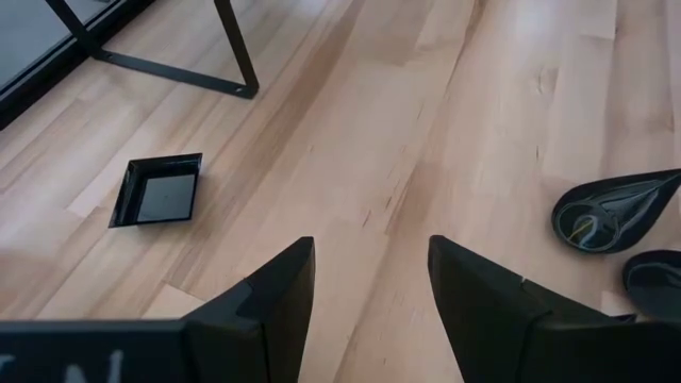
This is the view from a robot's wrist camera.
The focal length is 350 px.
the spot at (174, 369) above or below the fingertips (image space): below
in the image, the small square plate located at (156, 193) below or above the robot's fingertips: above
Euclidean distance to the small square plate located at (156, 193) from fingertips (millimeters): 233
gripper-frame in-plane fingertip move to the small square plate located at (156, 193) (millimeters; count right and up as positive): [-162, -38]
